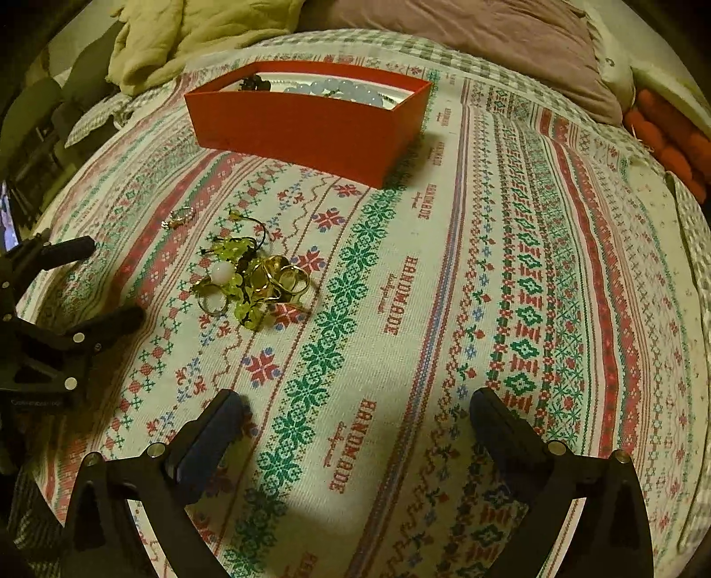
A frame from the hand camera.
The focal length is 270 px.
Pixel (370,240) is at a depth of 5.5 inches.
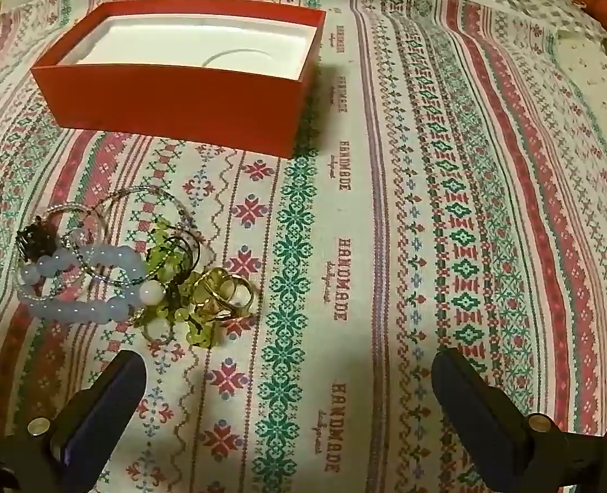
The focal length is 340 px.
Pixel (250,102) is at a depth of 6.4 inches.
